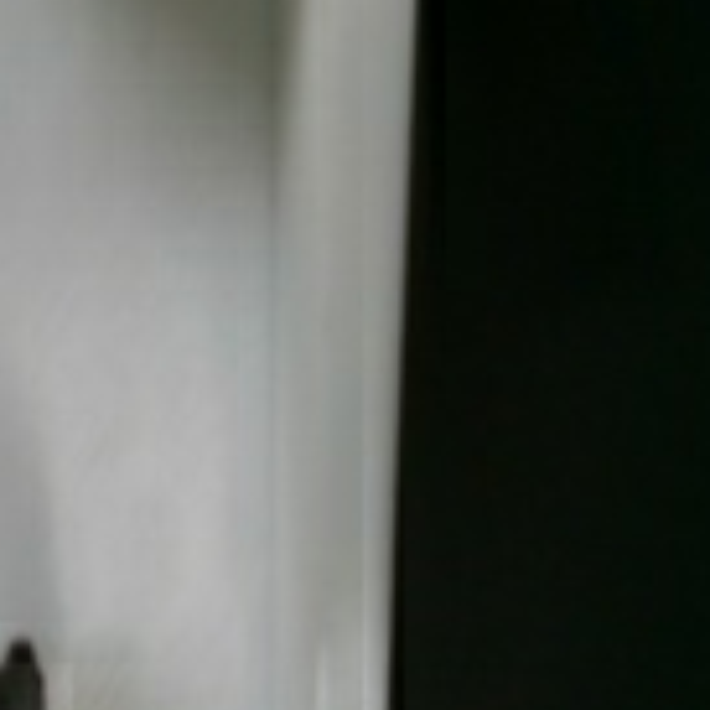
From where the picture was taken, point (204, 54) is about 9 centimetres away.
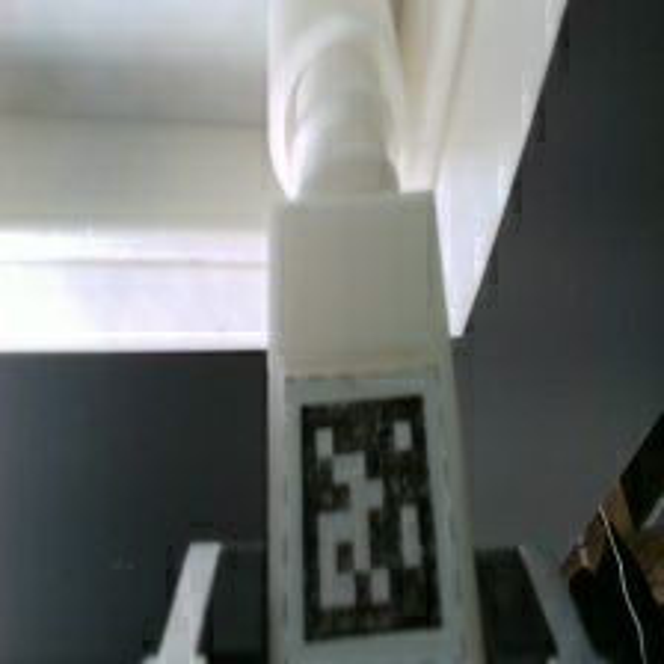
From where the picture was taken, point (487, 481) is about 26 centimetres away.
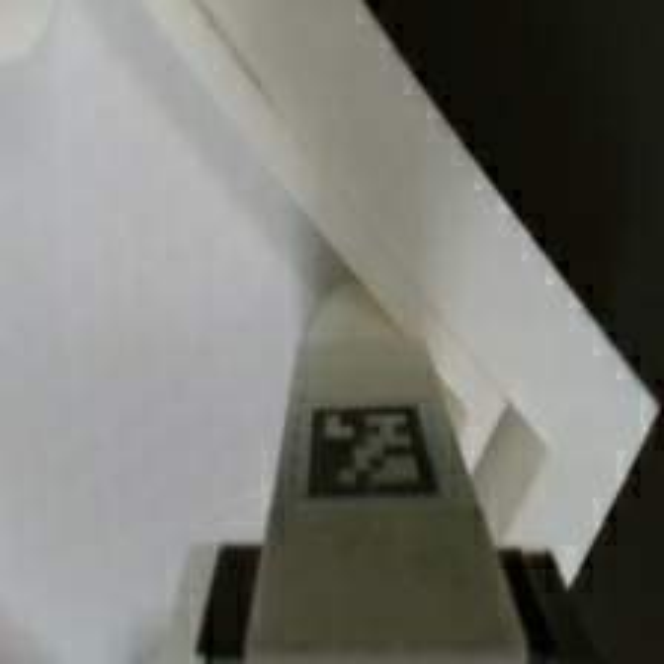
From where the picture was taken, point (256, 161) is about 13 centimetres away.
